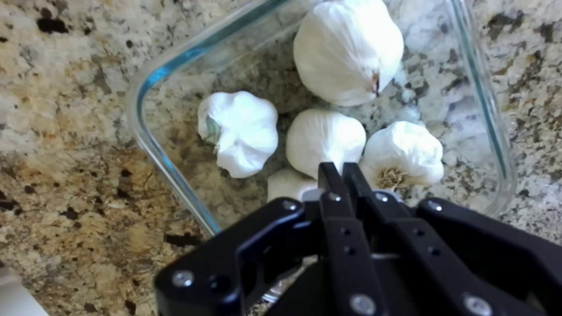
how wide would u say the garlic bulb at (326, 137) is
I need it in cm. My estimate is 4.7 centimetres.
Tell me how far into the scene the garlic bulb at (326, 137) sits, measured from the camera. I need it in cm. Close to 18.4 centimetres.
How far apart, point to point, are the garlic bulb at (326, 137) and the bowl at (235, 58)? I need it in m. Estimated: 0.079 metres.
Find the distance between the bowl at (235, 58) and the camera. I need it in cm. Close to 20.5 centimetres.
